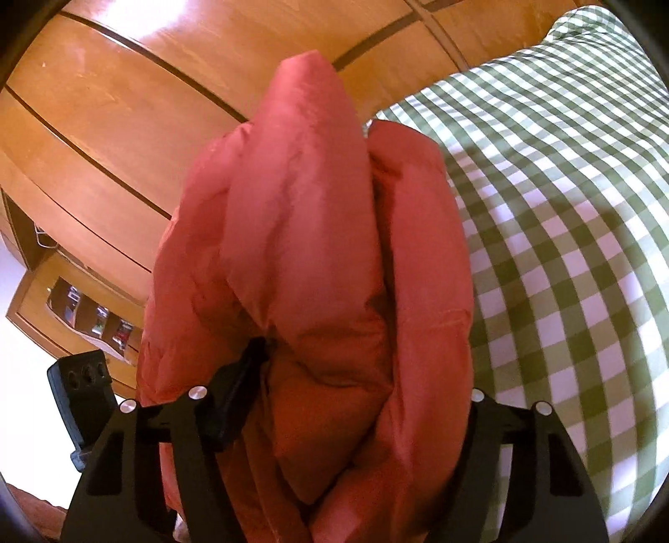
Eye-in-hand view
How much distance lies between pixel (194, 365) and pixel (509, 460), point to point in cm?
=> 14.5 cm
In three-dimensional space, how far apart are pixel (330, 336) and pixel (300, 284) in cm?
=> 1.9 cm
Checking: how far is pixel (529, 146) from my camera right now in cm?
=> 13.2 cm
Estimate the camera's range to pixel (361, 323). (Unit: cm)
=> 7.5 cm
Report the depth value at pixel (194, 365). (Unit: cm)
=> 9.4 cm
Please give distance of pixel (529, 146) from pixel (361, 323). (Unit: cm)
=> 19.1 cm
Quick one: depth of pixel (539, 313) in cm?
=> 9.2 cm
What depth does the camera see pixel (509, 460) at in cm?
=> 7.0 cm
